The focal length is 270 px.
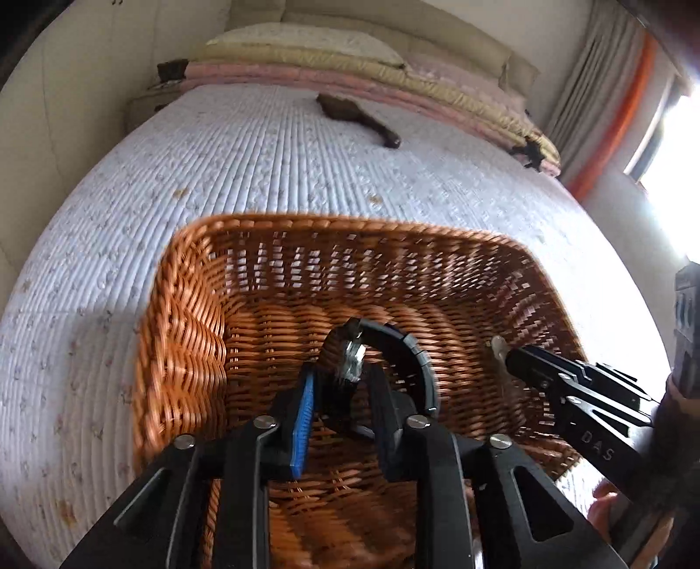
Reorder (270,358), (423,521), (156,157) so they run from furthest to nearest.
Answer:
(156,157), (270,358), (423,521)

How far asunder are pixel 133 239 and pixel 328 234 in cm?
18.9

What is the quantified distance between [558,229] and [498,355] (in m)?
0.55

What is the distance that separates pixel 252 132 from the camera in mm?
363

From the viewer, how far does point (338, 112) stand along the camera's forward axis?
1.611ft

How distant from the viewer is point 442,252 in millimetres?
191

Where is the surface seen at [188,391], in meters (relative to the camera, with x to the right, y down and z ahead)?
(-0.073, 0.043, 0.106)

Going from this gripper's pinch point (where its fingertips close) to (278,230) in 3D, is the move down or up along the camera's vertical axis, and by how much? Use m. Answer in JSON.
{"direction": "up", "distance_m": 0.076}

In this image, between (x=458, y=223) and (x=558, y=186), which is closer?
(x=458, y=223)

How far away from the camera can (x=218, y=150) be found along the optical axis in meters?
0.31

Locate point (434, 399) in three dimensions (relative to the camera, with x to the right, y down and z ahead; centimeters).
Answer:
(4.4, 4.9, 12.3)

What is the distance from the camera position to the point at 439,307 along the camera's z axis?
0.694 feet

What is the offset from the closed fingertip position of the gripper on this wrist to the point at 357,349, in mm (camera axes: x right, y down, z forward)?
(6, -13, -14)

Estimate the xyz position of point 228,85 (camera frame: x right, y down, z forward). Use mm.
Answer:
(-360, -666, 582)

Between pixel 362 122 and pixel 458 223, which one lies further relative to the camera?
pixel 362 122

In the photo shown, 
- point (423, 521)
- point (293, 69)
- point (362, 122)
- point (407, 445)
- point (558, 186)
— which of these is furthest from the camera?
point (558, 186)

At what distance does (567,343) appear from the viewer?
0.16 meters

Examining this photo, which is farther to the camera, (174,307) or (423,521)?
(174,307)

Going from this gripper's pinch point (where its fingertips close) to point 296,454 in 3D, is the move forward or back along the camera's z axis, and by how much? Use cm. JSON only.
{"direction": "back", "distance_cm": 6.4}

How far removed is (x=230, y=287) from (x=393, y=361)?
0.361ft

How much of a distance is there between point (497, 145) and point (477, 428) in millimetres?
1195

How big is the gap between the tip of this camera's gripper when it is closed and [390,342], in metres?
0.03

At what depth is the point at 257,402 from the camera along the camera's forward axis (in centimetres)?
14.0

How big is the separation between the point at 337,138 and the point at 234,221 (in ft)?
1.16

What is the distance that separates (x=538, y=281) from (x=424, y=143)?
0.47 metres

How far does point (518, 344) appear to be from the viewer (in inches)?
8.03

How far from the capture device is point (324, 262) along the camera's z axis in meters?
0.17
